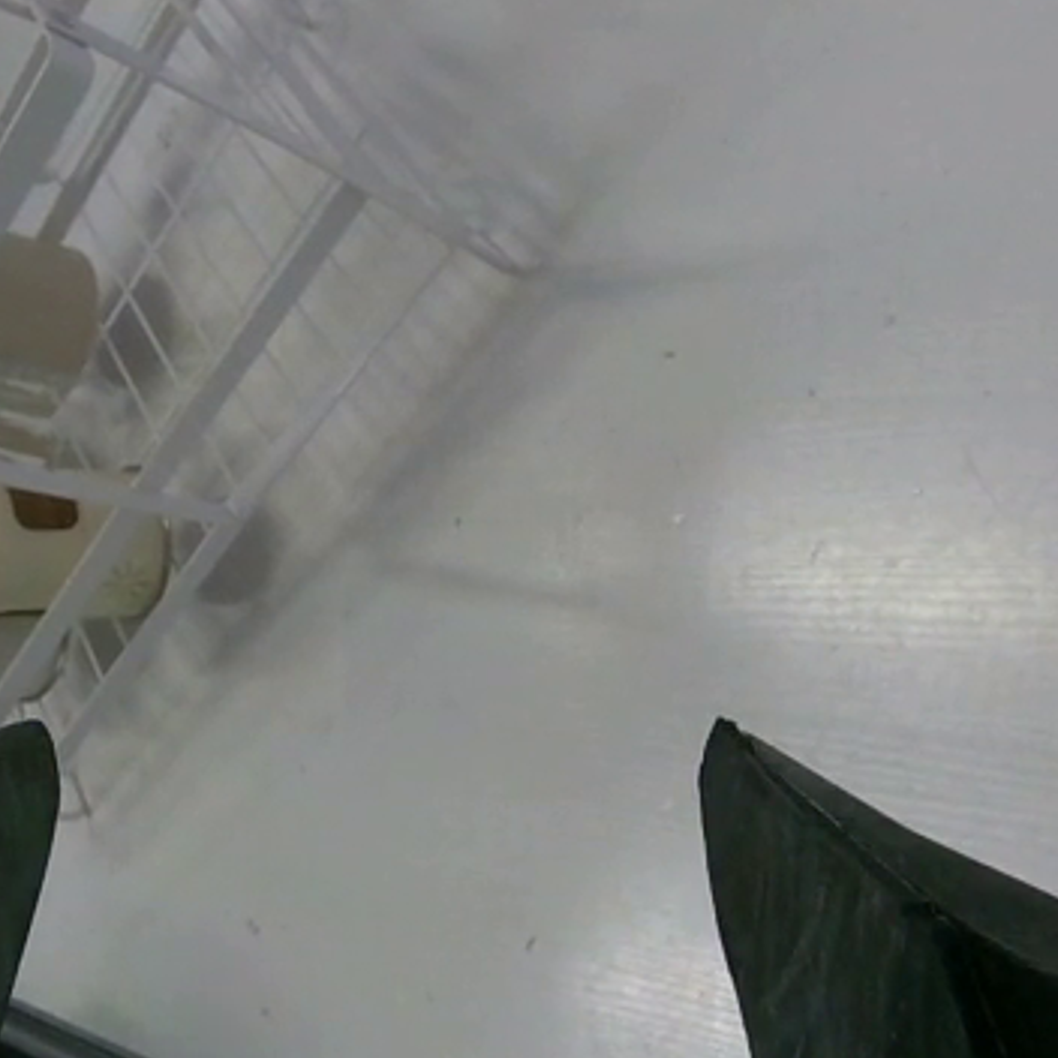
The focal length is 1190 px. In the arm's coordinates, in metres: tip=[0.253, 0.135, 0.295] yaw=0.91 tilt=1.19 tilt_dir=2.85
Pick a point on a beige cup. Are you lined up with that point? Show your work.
Beige cup: at (13, 545)
Going straight down, the gripper lands at: (1032, 786)
Offset right in the picture ≈ -0.369 m
Offset up in the picture ≈ 0.106 m
Picture right, in the arm's axes = (cos(yaw), sin(yaw)) = (cos(0.91), sin(0.91)) = (0.614, 0.790)
Picture up, in the arm's axes = (-sin(yaw), cos(yaw)) = (-0.790, 0.614)
Move = offset right * picture right + offset up * picture up = -0.369 * (0.614, 0.790) + 0.106 * (-0.790, 0.614) = (-0.310, -0.226) m
New position = tip + move = (0.253, 0.135) + (-0.310, -0.226) = (-0.057, -0.091) m
Length of the move = sqrt((-0.310)^2 + (-0.226)^2) = 0.384 m
Lined up (within 0.02 m)? 0.384 >= 0.02, so no
